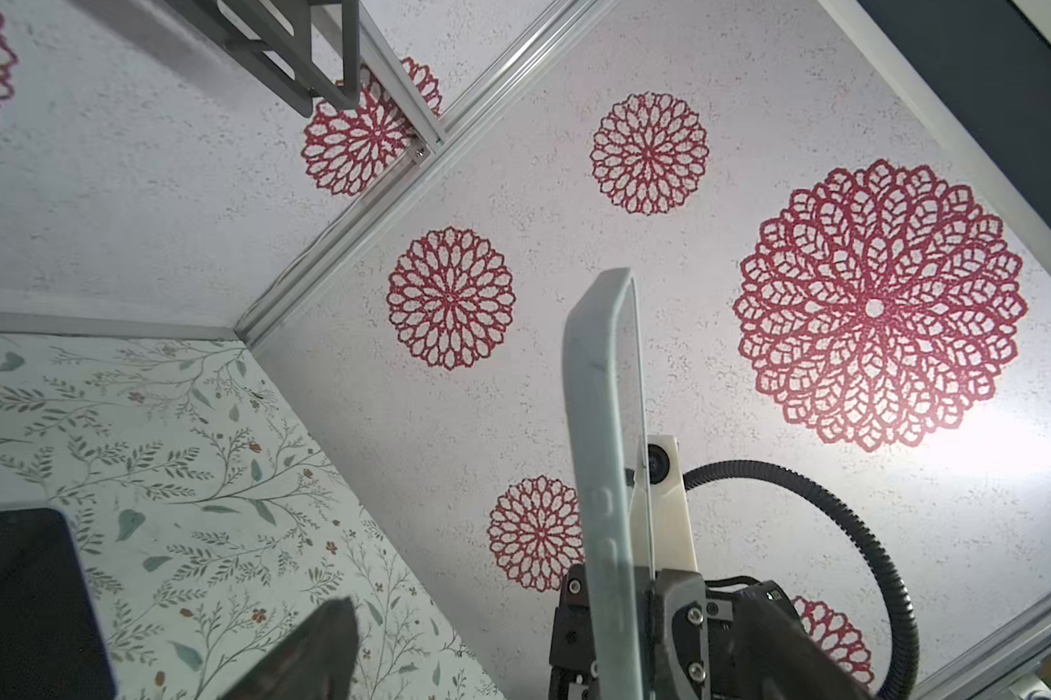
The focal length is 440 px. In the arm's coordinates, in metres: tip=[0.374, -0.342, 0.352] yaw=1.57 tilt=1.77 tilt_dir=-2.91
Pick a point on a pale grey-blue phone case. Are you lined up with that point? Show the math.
Pale grey-blue phone case: at (604, 458)
Spot straight below the gripper: below the image
Error right in the image ≈ -0.015 m
Error up in the image ≈ 0.007 m
Image right, in the arm's axes = (cos(yaw), sin(yaw)) = (cos(1.57), sin(1.57)) = (0.001, 1.000)
Image up, in the arm's axes = (-sin(yaw), cos(yaw)) = (-1.000, 0.001)
Move = error right · image right + error up · image up = -0.015 · (0.001, 1.000) + 0.007 · (-1.000, 0.001) = (-0.007, -0.015) m
Target = tip + move = (0.374, -0.342) + (-0.007, -0.015) = (0.367, -0.357) m
Distance to move = √((-0.007)² + (-0.015)²) = 0.017 m
Lined up (within 0.02 m)? 0.017 < 0.02, so yes
